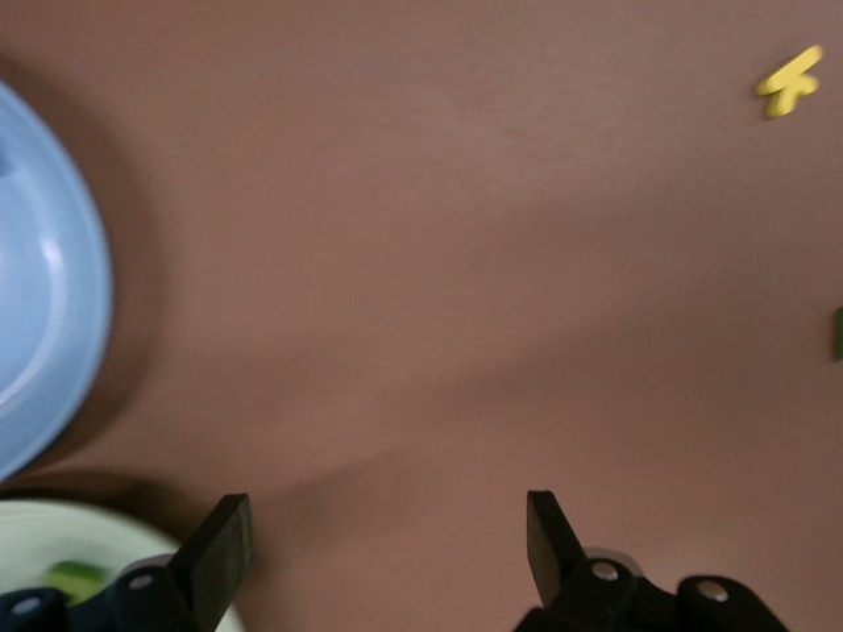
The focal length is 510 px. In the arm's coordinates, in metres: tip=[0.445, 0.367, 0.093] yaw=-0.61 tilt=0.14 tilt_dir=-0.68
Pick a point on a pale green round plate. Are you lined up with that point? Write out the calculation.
Pale green round plate: at (45, 533)
Spot straight below the gripper: (373, 409)
Offset right in the image ≈ -0.154 m
Offset up in the image ≈ -0.049 m
Image right, in the arm's axes = (cos(yaw), sin(yaw)) = (cos(-0.61), sin(-0.61)) = (0.820, -0.573)
Image up, in the arm's axes = (-sin(yaw), cos(yaw)) = (0.573, 0.820)
Move = offset right × image right + offset up × image up = -0.154 × (0.820, -0.573) + (-0.049) × (0.573, 0.820) = (-0.154, 0.048) m
Goal = tip + move = (0.445, 0.367) + (-0.154, 0.048) = (0.291, 0.415) m
Distance to move = √((-0.154)² + 0.048²) = 0.161 m
Lined up (within 0.02 m)? 0.161 ≥ 0.02, so no
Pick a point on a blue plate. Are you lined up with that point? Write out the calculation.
Blue plate: at (54, 250)
Spot straight below the gripper: (373, 409)
Offset right in the image ≈ -0.141 m
Offset up in the image ≈ 0.082 m
Image right, in the arm's axes = (cos(yaw), sin(yaw)) = (cos(-0.61), sin(-0.61)) = (0.820, -0.573)
Image up, in the arm's axes = (-sin(yaw), cos(yaw)) = (0.573, 0.820)
Move = offset right × image right + offset up × image up = -0.141 × (0.820, -0.573) + 0.082 × (0.573, 0.820) = (-0.069, 0.148) m
Goal = tip + move = (0.445, 0.367) + (-0.069, 0.148) = (0.376, 0.515) m
Distance to move = √((-0.069)² + 0.148²) = 0.163 m
Lined up (within 0.02 m)? 0.163 ≥ 0.02, so no
